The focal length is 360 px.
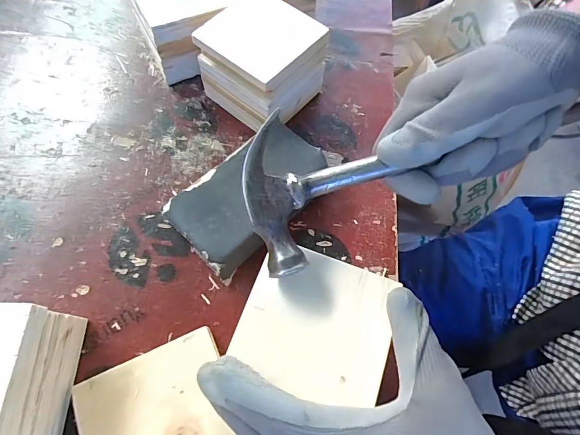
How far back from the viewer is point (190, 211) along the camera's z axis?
0.985 ft

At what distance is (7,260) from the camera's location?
0.314 metres

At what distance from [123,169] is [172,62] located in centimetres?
12.2

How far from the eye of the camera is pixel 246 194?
21.8 centimetres

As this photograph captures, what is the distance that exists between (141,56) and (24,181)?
0.183m

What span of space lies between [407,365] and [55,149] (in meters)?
0.367

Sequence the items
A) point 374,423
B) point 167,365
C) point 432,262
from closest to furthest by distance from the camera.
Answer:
point 374,423, point 167,365, point 432,262

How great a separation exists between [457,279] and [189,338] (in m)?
0.324

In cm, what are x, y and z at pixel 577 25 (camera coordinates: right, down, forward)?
(15.6, -10.4, 19.8)

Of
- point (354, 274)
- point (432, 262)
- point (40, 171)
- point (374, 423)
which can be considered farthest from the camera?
point (432, 262)

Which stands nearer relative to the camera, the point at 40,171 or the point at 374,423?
the point at 374,423

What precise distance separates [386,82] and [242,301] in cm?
28.8

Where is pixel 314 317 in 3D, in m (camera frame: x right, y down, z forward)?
(0.015, 0.063, 0.229)

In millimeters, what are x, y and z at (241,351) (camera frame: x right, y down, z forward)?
(-29, 79, 214)

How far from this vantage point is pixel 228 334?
295 mm

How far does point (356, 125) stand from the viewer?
1.270 ft

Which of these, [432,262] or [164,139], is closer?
[164,139]

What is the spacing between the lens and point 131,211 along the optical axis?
337 mm

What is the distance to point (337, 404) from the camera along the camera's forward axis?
0.670 feet

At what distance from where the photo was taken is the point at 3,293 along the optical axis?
30.1 centimetres

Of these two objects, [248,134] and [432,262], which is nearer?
[248,134]

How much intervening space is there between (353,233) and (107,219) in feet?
0.740

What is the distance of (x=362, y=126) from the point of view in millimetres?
386
